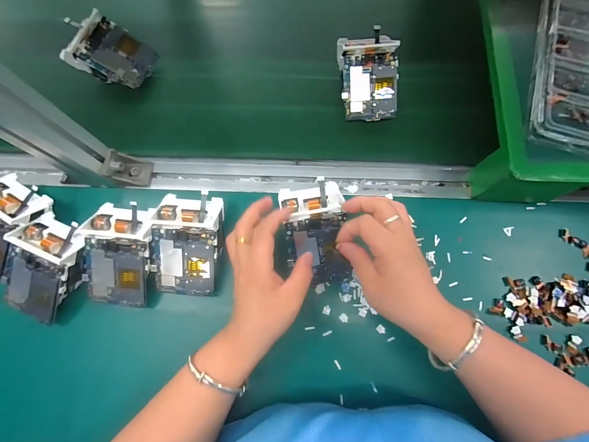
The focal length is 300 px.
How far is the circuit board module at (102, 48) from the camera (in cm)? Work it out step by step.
Edges: (65, 18), (149, 77)
Real size: about 14.5 cm
Size in the image = sqrt((149 - 65)^2 + (77 - 18)^2) = 103 px
Depth = focal length * real size / size in the image = 300 * 14.5 / 103 = 42.2 cm
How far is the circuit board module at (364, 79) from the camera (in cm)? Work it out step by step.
Edges: (374, 24), (374, 121)
Real size: about 13.0 cm
Size in the image = 121 - 24 = 97 px
Depth = focal length * real size / size in the image = 300 * 13.0 / 97 = 40.2 cm
